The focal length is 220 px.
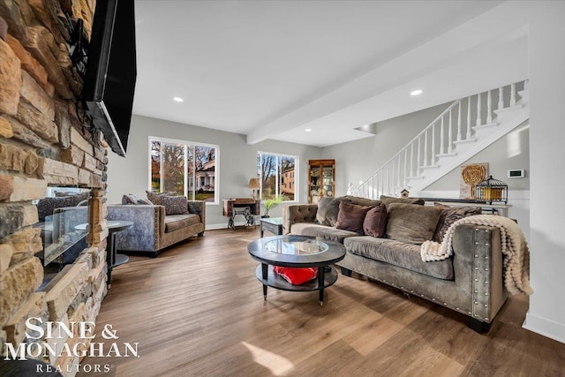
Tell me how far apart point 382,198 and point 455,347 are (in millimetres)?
1958

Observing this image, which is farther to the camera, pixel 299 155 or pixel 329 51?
pixel 299 155

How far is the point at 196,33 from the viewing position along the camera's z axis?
7.06ft

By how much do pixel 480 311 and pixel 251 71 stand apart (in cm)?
322

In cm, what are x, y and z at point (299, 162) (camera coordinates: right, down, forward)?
(54, -80, 699)

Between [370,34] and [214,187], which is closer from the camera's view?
[370,34]

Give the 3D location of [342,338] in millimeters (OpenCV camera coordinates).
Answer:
(409, 1015, 1509)

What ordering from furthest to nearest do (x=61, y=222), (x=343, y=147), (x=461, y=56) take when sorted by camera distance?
(x=343, y=147), (x=461, y=56), (x=61, y=222)

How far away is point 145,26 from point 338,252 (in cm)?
272

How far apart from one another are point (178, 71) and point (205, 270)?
2.52m

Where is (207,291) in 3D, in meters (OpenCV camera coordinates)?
(-0.73, 1.00, 2.17)

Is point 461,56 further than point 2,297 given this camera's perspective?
Yes

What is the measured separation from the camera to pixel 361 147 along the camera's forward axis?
246 inches

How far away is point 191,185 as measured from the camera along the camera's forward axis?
5.30 meters

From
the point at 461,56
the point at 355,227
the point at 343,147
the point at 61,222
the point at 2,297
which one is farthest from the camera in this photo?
the point at 343,147

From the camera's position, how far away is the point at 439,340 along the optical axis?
1507 millimetres

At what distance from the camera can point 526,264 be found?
176cm

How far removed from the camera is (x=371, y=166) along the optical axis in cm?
600

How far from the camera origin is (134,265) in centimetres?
288

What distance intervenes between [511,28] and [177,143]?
5.30 meters

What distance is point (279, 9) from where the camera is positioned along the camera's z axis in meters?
1.86

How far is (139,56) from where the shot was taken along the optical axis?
254 centimetres

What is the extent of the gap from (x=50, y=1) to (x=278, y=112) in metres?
3.72
